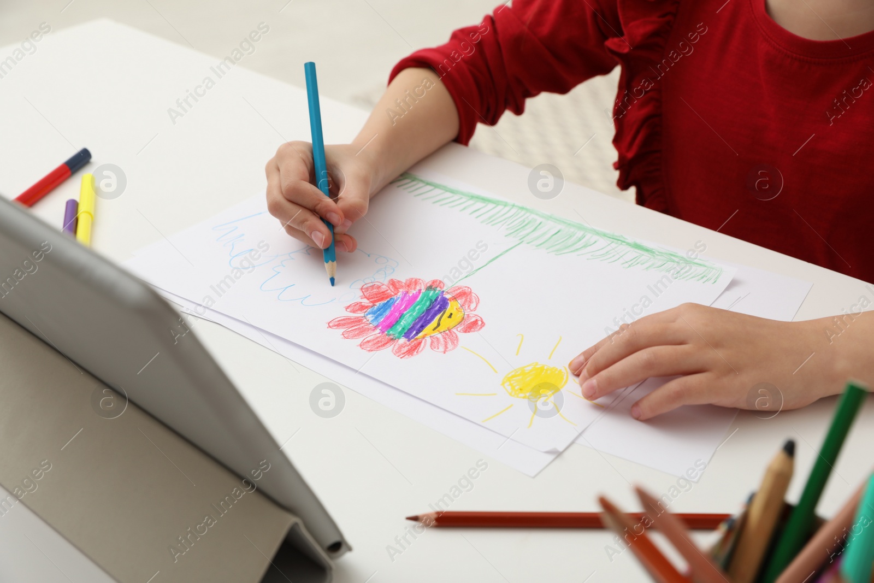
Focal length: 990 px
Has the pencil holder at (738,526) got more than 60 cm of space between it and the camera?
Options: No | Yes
No
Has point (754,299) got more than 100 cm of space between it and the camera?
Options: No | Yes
No
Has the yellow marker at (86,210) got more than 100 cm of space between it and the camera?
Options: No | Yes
No
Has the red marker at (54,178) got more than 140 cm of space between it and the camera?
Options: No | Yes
No
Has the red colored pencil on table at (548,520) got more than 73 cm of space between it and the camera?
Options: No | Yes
No
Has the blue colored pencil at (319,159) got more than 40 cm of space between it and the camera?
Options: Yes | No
Yes
